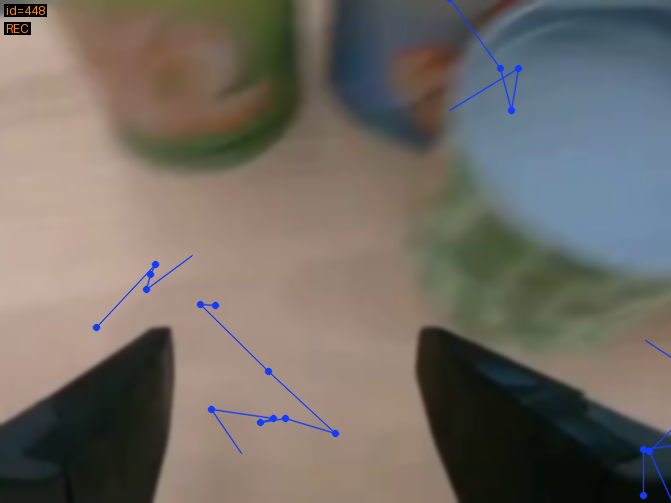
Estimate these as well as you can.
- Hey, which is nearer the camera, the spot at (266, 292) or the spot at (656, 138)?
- the spot at (656, 138)
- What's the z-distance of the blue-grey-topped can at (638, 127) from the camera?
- about 12.3cm
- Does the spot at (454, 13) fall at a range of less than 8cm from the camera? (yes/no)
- no
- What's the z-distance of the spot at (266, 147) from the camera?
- about 17.4cm
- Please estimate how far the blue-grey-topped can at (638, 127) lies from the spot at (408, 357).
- about 7.4cm
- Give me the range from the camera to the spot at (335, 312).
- about 15.7cm
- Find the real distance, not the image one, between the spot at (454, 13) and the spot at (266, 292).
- about 8.4cm
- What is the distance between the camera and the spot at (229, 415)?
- about 14.4cm
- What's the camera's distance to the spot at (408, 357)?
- about 15.3cm
